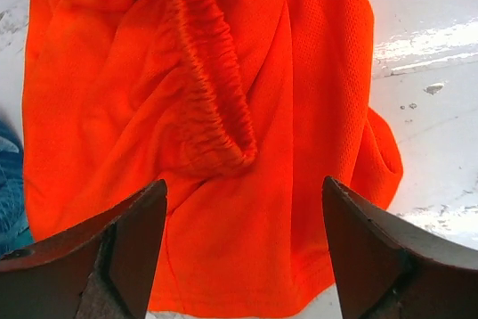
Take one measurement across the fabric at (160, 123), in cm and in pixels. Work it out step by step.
Real size: about 24.2 cm
Edge pixels: (24, 123), (385, 123)
Size in pixels = 385 - 24 = 361 px
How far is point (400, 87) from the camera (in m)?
0.208
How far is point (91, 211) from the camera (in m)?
0.215
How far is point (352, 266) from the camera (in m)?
0.107
